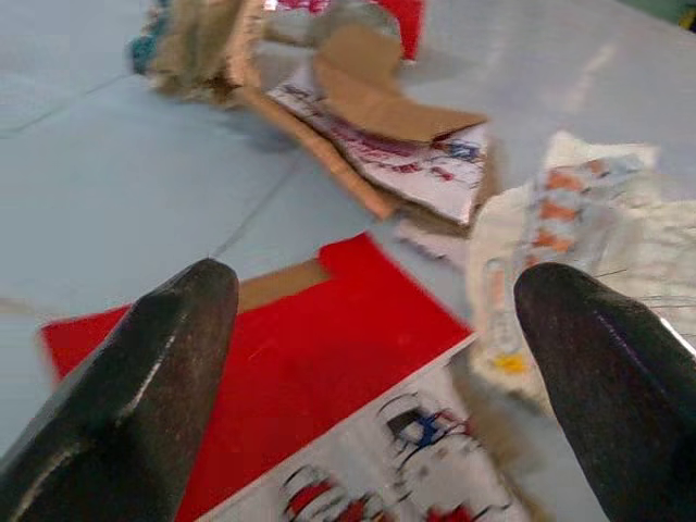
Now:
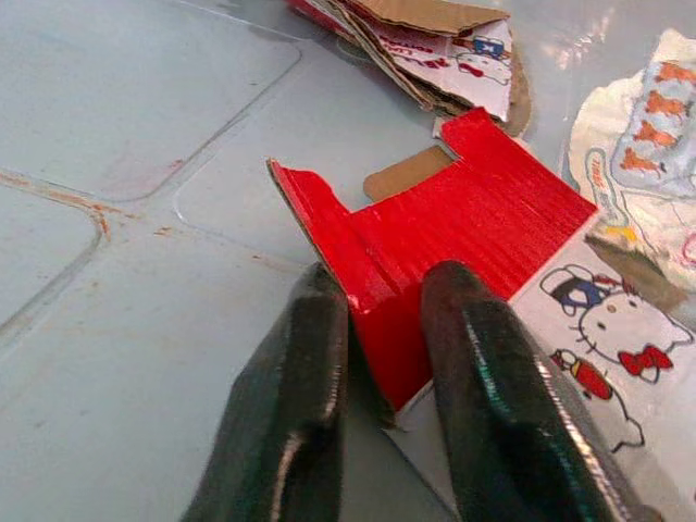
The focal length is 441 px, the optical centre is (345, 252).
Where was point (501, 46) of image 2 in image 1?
[477, 149]
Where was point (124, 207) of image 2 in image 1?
hidden
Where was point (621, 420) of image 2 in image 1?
out of view
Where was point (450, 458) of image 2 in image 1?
on the gripper
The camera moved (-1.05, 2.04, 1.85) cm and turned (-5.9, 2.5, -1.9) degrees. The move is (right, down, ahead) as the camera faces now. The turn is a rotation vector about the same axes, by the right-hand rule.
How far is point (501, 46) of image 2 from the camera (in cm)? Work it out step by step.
In image 1: (477, 149)
Lens distortion: small
Without the rotation = (477, 149) rotated by (5.9, -2.5, 1.9) degrees = (464, 106)
Shift in y = 106 - 46 = 60 px
Pixels from centre = 106 - 252 = -146 px
Depth = (focal length * move down - pixels from centre * move ahead) / shift = (441 * 2.04 - (-146) * 1.85) / 60 = (899.64 - (-270.1)) / 60 = 1169.74 / 60 = 19.5 cm
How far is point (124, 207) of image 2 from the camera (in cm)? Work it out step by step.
In image 1: hidden, so can't triangulate
Depth by eye ≈ 10.9 cm
